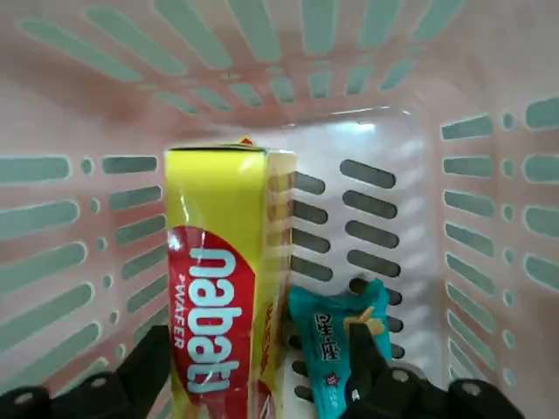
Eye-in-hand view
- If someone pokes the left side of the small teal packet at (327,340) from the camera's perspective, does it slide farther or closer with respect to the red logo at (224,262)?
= farther
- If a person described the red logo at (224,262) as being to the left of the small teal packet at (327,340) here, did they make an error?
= no
